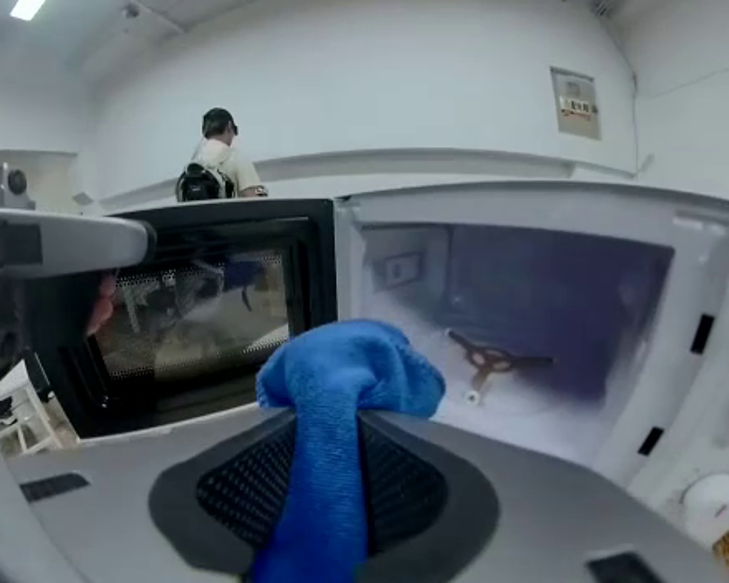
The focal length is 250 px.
Q1. What's the depth to pixel (x=398, y=113)?
A1. about 157.9 centimetres

Q2. Quick one: pixel (x=312, y=451) nearer the lens than pixel (x=118, y=360)?
A2. yes

Q3. Please report the distance between the lens and pixel (x=204, y=338).
A3. about 23.9 centimetres

Q4. Check whether the distance from the camera to pixel (x=188, y=136) exceeds 300 centimetres.
A4. no

Q5. If you measured straight from pixel (x=511, y=279) to pixel (x=204, y=338) with a ruler, what would you get?
A5. about 45.3 centimetres

